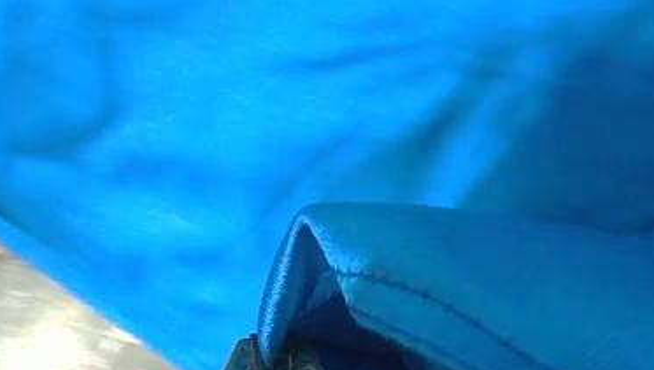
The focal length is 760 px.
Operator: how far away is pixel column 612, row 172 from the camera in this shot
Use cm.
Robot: About 18.9 cm.
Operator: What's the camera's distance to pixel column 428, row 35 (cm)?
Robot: About 19.3 cm.
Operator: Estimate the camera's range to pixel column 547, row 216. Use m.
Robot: About 0.195 m.
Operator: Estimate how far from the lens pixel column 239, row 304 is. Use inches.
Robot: About 8.8 in.
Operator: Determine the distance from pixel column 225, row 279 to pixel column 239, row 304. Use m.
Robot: About 0.009 m.
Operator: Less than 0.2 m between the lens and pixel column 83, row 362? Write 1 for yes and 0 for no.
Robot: 0
